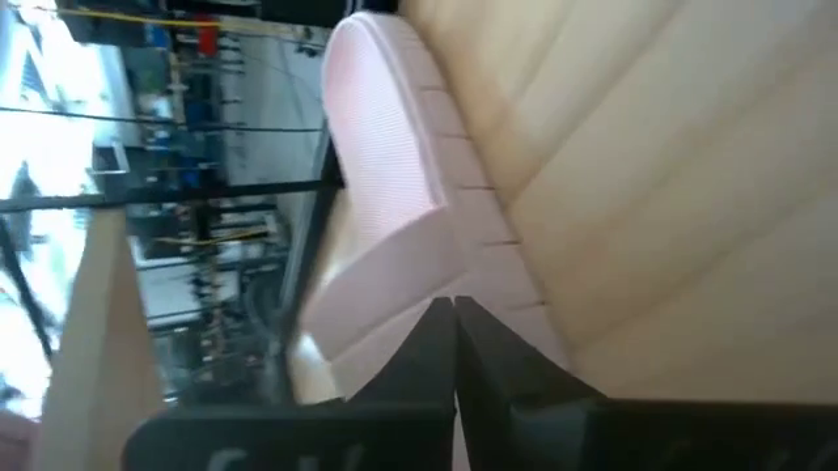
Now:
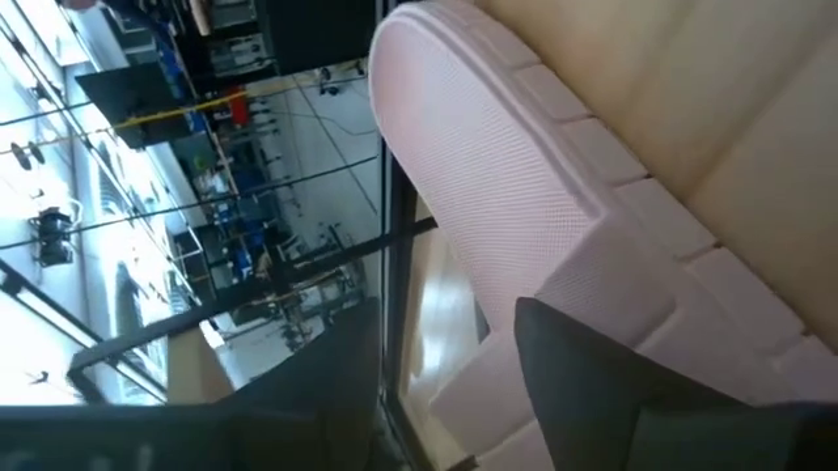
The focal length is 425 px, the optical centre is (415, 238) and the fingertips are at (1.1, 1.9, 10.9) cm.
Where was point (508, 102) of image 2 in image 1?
[411, 112]
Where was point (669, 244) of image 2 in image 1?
[479, 230]
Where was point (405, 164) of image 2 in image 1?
[339, 134]
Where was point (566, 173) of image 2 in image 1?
[430, 172]
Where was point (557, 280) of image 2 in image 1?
[397, 236]
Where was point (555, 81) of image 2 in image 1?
[449, 105]
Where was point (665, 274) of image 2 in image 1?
[468, 249]
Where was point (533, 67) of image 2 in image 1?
[437, 91]
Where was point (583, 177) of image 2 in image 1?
[441, 177]
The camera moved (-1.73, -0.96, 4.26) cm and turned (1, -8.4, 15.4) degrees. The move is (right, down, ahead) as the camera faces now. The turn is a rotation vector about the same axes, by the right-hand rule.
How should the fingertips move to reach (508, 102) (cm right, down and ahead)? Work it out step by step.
Match in image 1: (411, 112)
Lens distortion: small
Corrected for the turn = (411, 112) rotated by (-1, 8.4, -15.4) degrees = (440, 117)
Parallax in x = 440 - 508 = -68 px
Pixels from centre = 440 - 415 = 25 px
Depth = (focal length × move right - pixels from centre × move ahead) / parallax = (425 × (-1.73) - 25 × 4.26) / (-68) = (-735.25 - 106.5) / (-68) = -841.75 / (-68) = 12.4 cm
Right of the camera = (x - centre x) × depth / focal length = (508 - 415) × 12.4 / 425 = 2.7 cm
Down from the camera = (y - centre y) × depth / focal length = (102 - 238) × 12.4 / 425 = -4.0 cm
From the fingertips = (right, down, depth) - fingertips = (2.7, -4.0, 12.4) - (1.1, 1.9, 10.9) = (1.6, -5.9, 1.5) cm
If I closed now, would that point be between the fingertips? no
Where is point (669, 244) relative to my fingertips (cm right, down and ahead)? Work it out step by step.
Match in image 1: (479, 230)
Lens distortion: small
Corrected for the turn = (479, 230) rotated by (-1, 8.4, -15.4) degrees = (540, 211)
Parallax in x = 540 - 669 = -129 px
Pixels from centre = 540 - 415 = 125 px
Depth = (focal length × move right - pixels from centre × move ahead) / parallax = (425 × (-1.73) - 125 × 4.26) / (-129) = (-735.25 - 532.5) / (-129) = -1267.75 / (-129) = 9.8 cm
Right of the camera = (x - centre x) × depth / focal length = (669 - 415) × 9.8 / 425 = 5.9 cm
Down from the camera = (y - centre y) × depth / focal length = (244 - 238) × 9.8 / 425 = 0.1 cm
From the fingertips = (right, down, depth) - fingertips = (5.9, 0.1, 9.8) - (1.1, 1.9, 10.9) = (4.8, -1.8, -1.1) cm
If I closed now, would that point be between the fingertips? no
